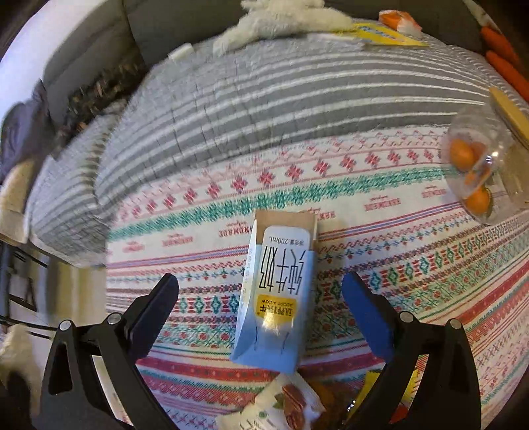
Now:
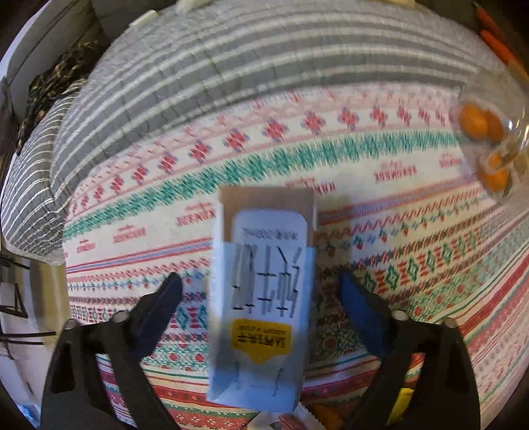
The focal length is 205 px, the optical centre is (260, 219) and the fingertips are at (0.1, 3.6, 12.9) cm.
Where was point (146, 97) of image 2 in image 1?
[196, 135]
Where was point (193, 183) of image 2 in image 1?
[233, 207]
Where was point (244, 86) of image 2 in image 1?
[272, 134]
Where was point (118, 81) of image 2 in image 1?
[170, 117]
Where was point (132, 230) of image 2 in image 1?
[181, 237]
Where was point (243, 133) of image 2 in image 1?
[271, 173]
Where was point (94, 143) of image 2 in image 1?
[146, 165]
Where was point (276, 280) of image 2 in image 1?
[288, 270]
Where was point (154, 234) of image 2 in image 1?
[200, 241]
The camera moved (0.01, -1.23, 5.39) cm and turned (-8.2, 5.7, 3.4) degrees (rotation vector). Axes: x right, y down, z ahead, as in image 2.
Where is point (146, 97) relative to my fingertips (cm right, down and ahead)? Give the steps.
In image 1: (196, 135)
Lens distortion: too large to triangulate
Estimated depth ≈ 13.9 cm
Right of the camera ≈ -10.3 cm
Down from the camera ≈ -11.0 cm
From the fingertips = (right, down, depth) - fingertips = (-10.3, -11.0, 13.9) - (0.1, 3.6, 12.9) = (-10.4, -14.6, 1.0) cm
If I closed now, would that point be between the fingertips? no
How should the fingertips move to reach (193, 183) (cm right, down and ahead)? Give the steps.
In image 1: (233, 207)
Lens distortion: too large to triangulate
Estimated depth ≈ 13.6 cm
Right of the camera ≈ -4.6 cm
Down from the camera ≈ -2.5 cm
From the fingertips = (right, down, depth) - fingertips = (-4.6, -2.5, 13.6) - (0.1, 3.6, 12.9) = (-4.7, -6.1, 0.7) cm
If I closed now, would that point be between the fingertips? no
